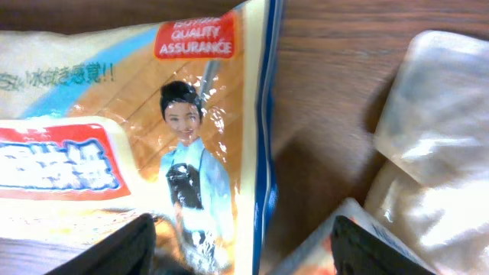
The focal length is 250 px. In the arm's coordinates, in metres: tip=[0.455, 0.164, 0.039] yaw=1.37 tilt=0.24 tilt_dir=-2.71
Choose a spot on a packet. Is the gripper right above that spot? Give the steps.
Packet: at (136, 101)
Spot straight below the gripper: (246, 210)
Gap right in the picture ≈ -0.048 m
Gap up in the picture ≈ 0.046 m
Picture right, in the arm's axes = (cos(yaw), sin(yaw)) = (cos(1.37), sin(1.37)) = (0.199, 0.980)
Picture up, in the arm's axes = (-sin(yaw), cos(yaw)) = (-0.980, 0.199)
Move = gap right × picture right + gap up × picture up = -0.048 × (0.199, 0.980) + 0.046 × (-0.980, 0.199) = (-0.055, -0.038) m
Target = tip + move = (0.455, 0.164) + (-0.055, -0.038) = (0.400, 0.126) m
Distance to move = √((-0.055)² + (-0.038)²) = 0.067 m
Lined up (within 0.02 m)? 0.067 ≥ 0.02, so no
